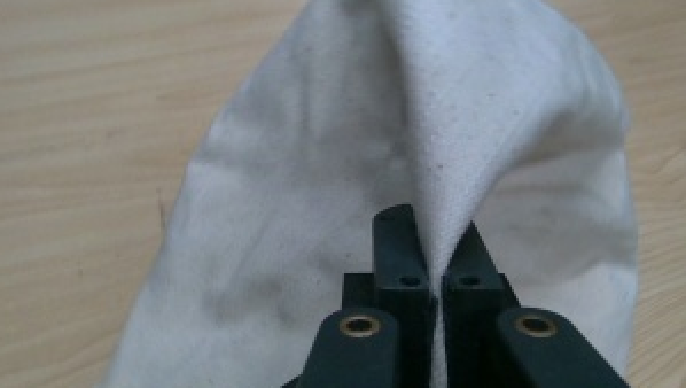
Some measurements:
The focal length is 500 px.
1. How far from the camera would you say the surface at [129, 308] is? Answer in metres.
0.241
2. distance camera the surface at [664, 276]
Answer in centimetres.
26.8
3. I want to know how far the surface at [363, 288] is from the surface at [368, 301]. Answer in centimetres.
0.4
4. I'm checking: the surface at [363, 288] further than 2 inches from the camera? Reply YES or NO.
YES
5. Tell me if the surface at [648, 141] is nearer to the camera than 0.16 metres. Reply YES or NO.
NO
